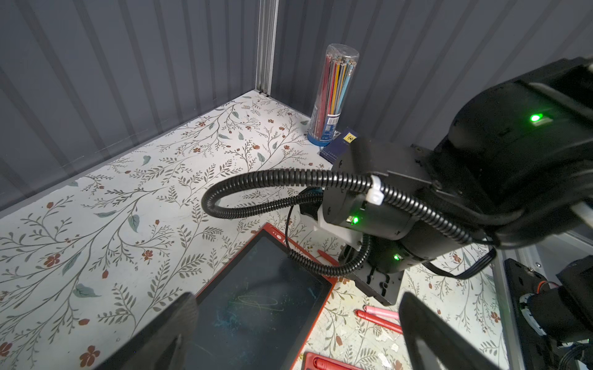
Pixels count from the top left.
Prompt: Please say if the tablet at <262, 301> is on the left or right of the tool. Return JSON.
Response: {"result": "left"}

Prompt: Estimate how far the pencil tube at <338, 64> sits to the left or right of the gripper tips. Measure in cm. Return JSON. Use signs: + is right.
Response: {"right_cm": 8.4}

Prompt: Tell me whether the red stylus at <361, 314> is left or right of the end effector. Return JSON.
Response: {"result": "right"}

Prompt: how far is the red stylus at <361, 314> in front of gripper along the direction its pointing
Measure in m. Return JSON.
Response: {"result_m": 0.123}

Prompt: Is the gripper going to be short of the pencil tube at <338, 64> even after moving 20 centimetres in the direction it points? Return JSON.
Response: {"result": true}

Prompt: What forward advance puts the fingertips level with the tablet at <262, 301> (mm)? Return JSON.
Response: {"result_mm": 121}

